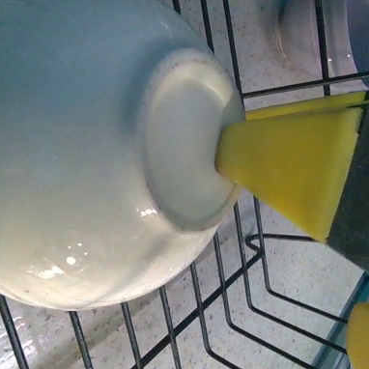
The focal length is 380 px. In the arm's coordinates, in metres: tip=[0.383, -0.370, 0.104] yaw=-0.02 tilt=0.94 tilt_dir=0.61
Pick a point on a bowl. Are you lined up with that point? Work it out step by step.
Bowl: at (47, 137)
Spot straight below the gripper: (114, 308)
Gap right in the picture ≈ -0.024 m
Gap up in the picture ≈ 0.045 m
Picture right, in the arm's axes = (cos(yaw), sin(yaw)) = (cos(-0.02), sin(-0.02)) = (1.000, -0.020)
Picture up, in the arm's axes = (-sin(yaw), cos(yaw)) = (0.020, 1.000)
Move = gap right * picture right + gap up * picture up = -0.024 * (1.000, -0.020) + 0.045 * (0.020, 1.000) = (-0.023, 0.045) m
Target = tip + move = (0.383, -0.370) + (-0.023, 0.045) = (0.360, -0.325) m
Length of the move = sqrt((-0.023)^2 + 0.045^2) = 0.051 m
Lined up (within 0.02 m)? 0.051 >= 0.02, so no
